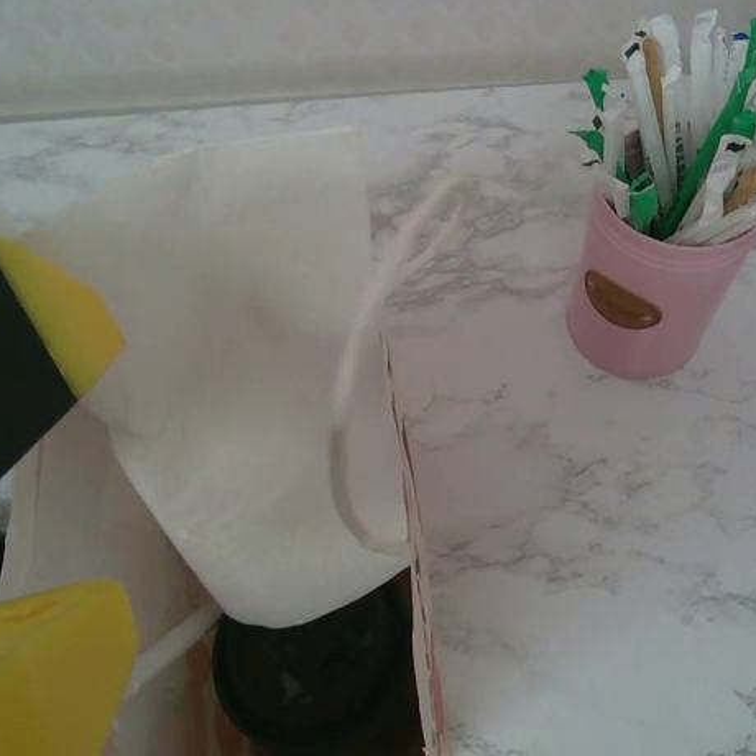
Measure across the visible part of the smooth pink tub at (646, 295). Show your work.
Actual size ~ 9.4 cm
Opposite edges: (576, 276), (715, 308)
Size in the image = sqrt((715 - 576)**2 + (308 - 276)**2) = 143 px
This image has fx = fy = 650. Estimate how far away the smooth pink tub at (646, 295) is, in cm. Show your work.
Distance = focal length * actual size / size in the image = 650 * 9.4 / 143 = 42.7 cm
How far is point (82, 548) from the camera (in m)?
0.218
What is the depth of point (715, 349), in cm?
50.4
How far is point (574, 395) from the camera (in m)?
0.491
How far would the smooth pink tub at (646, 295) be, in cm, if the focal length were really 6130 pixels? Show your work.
Distance = focal length * actual size / size in the image = 6130 * 9.4 / 143 = 403.0 cm
